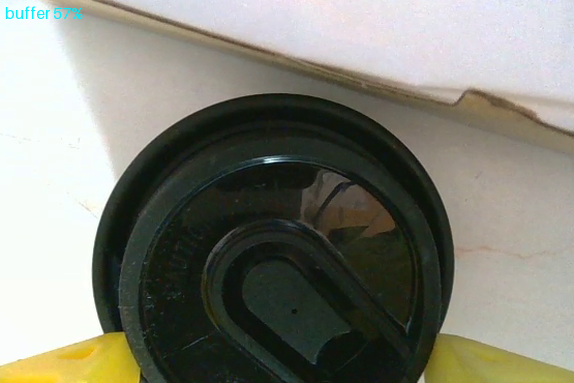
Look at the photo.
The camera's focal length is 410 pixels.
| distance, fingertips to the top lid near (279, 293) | 1.9 cm |
